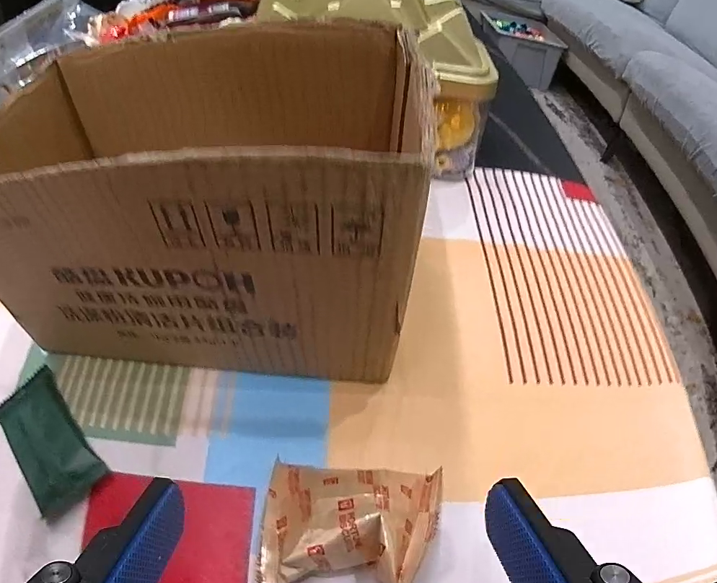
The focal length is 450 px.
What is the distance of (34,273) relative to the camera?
0.178m

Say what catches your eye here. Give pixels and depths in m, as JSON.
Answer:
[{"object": "crumpled tan snack bag", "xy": [346, 527], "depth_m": 0.162}, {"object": "open cardboard box", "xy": [213, 264], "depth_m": 0.169}]

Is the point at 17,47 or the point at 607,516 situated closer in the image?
the point at 607,516

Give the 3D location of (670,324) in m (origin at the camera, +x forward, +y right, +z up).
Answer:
(0.804, 0.688, -0.044)

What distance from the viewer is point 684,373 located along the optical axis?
727 mm

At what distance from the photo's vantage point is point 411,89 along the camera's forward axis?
20.1 centimetres

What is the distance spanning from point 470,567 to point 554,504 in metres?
0.060

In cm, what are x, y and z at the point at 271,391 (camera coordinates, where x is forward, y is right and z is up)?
(24.3, -4.9, -5.6)

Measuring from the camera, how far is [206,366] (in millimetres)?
244

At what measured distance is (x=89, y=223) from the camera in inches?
5.94

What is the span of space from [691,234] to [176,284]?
4.359ft

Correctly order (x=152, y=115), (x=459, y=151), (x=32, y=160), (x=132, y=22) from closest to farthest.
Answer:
(x=32, y=160) → (x=152, y=115) → (x=459, y=151) → (x=132, y=22)

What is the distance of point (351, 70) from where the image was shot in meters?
0.244

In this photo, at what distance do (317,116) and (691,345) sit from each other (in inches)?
36.59

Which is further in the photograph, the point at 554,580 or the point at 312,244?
the point at 312,244

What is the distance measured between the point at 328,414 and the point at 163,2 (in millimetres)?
573

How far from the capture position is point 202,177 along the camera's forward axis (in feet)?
0.440

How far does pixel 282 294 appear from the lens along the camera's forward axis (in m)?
0.183
